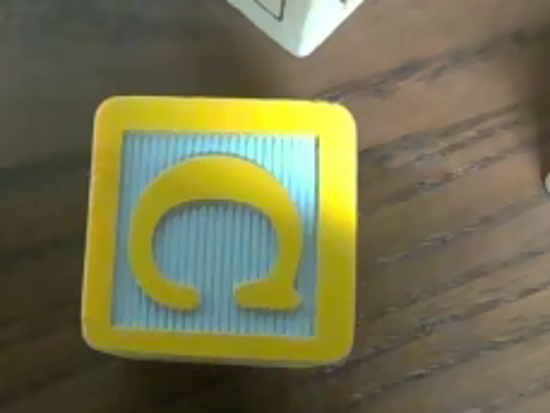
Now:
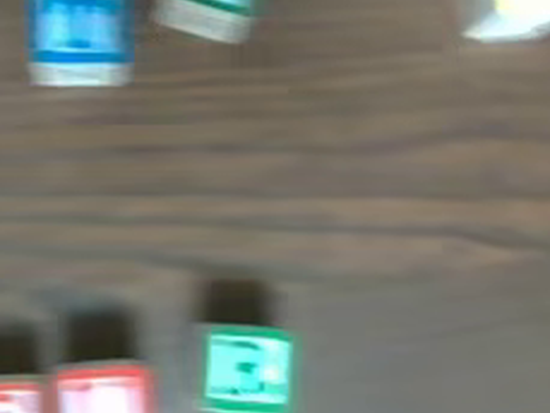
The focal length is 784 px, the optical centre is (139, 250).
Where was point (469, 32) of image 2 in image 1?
out of view
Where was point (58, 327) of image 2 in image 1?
out of view
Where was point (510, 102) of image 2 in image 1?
out of view
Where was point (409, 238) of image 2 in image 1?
out of view
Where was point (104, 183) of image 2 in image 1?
out of view
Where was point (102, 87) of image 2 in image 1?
out of view
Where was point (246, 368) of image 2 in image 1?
out of view
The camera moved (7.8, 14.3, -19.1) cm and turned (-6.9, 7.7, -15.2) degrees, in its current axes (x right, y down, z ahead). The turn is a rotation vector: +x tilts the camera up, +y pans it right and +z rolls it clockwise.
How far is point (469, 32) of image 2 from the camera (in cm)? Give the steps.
Match in image 1: out of view, so can't triangulate
Depth by eye ≈ 31.7 cm
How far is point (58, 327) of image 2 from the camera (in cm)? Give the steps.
Match in image 1: out of view, so can't triangulate
Depth by eye ≈ 30.1 cm
